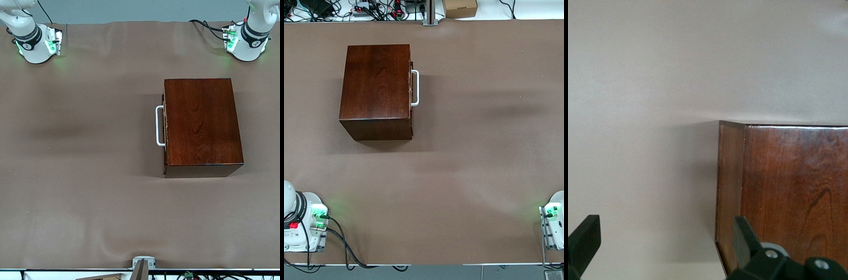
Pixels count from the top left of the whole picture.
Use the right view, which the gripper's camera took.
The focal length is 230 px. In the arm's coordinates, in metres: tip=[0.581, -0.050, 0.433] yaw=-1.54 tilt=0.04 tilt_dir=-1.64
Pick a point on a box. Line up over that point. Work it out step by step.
Box: at (801, 192)
Going straight down, the gripper lands at: (671, 150)
Offset right in the image: about 0.234 m
Offset up in the image: about -0.054 m
Image right, in the arm's axes = (cos(yaw), sin(yaw)) = (cos(-1.54), sin(-1.54)) = (0.031, -1.000)
Image up, in the arm's axes = (-sin(yaw), cos(yaw)) = (1.000, 0.031)
Move = offset right * image right + offset up * image up = 0.234 * (0.031, -1.000) + (-0.054) * (1.000, 0.031) = (-0.047, -0.236) m
New position = tip + move = (0.581, -0.050) + (-0.047, -0.236) = (0.534, -0.286) m
Length of the move = sqrt((-0.047)^2 + (-0.236)^2) = 0.241 m
Already lined up (within 0.02 m)? 0.241 >= 0.02, so no
